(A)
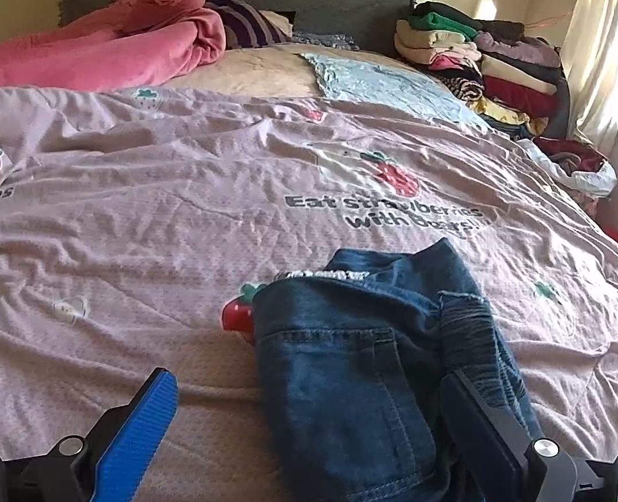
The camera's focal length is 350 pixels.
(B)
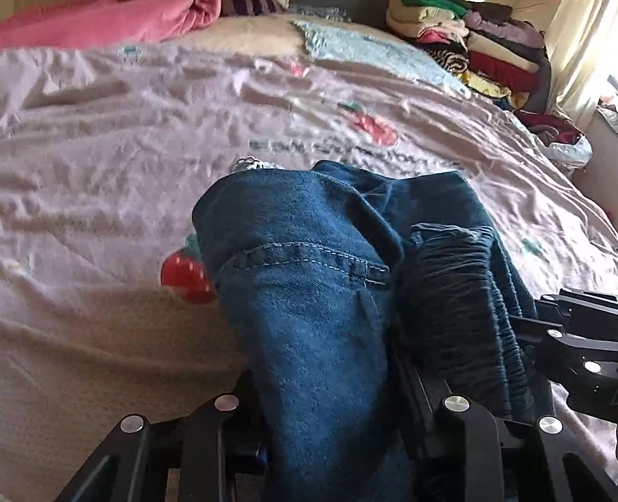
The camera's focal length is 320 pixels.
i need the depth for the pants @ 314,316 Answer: about 9.3cm
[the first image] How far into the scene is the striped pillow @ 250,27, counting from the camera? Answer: about 129.0cm
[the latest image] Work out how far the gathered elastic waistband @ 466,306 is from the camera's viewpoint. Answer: about 11.8cm
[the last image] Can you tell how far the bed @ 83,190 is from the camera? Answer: about 21.8cm
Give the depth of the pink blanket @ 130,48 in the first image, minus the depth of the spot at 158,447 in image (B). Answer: 58.1cm
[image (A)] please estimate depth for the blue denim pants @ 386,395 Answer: about 17.2cm
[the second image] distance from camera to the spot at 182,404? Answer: about 13.4cm
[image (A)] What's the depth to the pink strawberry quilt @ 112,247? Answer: about 27.8cm
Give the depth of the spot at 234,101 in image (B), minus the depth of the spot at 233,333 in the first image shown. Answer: 12.9cm
